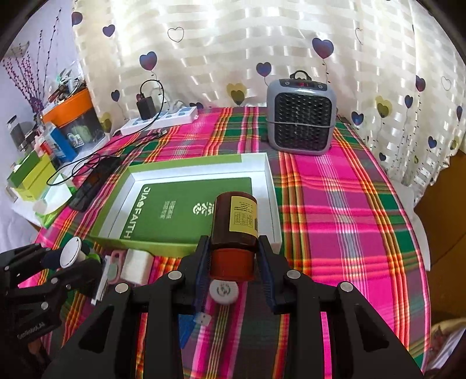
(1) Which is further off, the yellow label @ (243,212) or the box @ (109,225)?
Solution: box
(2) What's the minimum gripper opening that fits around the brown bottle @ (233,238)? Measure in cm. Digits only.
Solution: 3
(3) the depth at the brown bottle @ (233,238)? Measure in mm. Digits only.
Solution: 102
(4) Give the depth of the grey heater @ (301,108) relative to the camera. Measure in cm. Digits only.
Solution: 24
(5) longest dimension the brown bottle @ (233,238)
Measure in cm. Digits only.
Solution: 6
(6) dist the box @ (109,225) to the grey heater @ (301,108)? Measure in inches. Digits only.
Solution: 14
